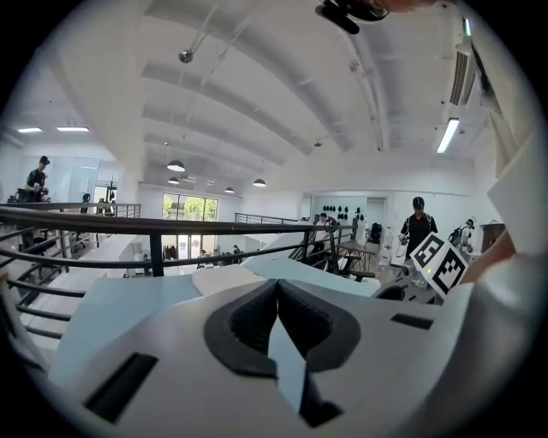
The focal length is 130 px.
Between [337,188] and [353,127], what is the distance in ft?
6.587

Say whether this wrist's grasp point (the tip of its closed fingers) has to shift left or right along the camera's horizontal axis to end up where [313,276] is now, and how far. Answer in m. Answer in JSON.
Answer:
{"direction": "right", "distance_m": 0.231}

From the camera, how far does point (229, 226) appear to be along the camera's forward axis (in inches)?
31.13

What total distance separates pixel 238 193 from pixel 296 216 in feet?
11.485

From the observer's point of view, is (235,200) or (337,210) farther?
(235,200)

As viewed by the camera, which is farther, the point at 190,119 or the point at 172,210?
the point at 172,210

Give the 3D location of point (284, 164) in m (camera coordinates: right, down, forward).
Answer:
(0.462, -2.458, 5.704)

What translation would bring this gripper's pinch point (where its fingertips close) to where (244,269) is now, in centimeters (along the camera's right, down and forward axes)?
(-15.6, 20.4, 49.0)

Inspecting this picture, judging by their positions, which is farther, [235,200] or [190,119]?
[235,200]

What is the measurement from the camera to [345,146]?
3.657 m

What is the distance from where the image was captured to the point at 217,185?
6.231m

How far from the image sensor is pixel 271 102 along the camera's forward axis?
2488mm

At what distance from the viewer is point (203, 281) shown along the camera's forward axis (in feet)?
1.386

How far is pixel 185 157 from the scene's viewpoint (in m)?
4.833

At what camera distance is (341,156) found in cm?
405.8

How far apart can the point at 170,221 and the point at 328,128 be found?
381.7 cm

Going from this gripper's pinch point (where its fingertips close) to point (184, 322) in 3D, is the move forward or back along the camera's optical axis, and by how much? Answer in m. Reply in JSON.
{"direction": "back", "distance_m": 0.070}

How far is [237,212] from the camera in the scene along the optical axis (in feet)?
22.708

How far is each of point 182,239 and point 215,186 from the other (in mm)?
3669

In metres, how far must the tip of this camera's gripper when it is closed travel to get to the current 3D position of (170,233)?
0.710

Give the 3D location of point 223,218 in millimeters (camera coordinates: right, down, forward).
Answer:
(-2675, 44, 6544)

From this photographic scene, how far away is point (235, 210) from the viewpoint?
6733mm

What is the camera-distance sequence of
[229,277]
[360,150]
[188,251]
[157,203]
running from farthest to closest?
[188,251] → [157,203] → [360,150] → [229,277]

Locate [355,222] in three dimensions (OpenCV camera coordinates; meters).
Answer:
(2.515, 0.159, 3.630)

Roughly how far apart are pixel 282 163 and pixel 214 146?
305.0 centimetres

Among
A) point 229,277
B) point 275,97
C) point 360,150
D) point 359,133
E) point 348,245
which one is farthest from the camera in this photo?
point 360,150

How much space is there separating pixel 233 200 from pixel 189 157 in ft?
9.855
